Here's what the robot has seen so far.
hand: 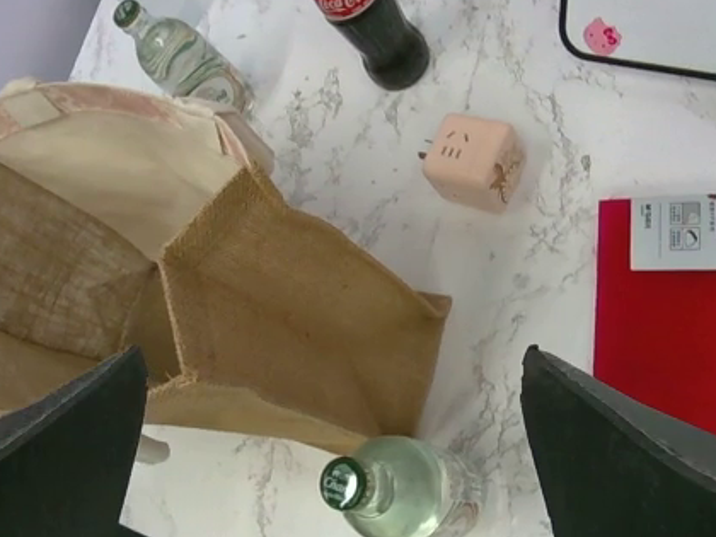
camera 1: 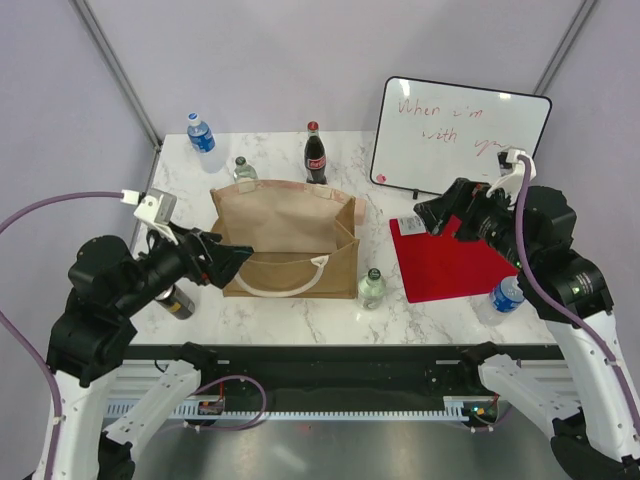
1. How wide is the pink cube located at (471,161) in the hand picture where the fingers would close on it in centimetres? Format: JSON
{"value_cm": 7.4}
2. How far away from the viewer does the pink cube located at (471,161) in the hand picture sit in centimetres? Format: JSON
{"value_cm": 50.2}
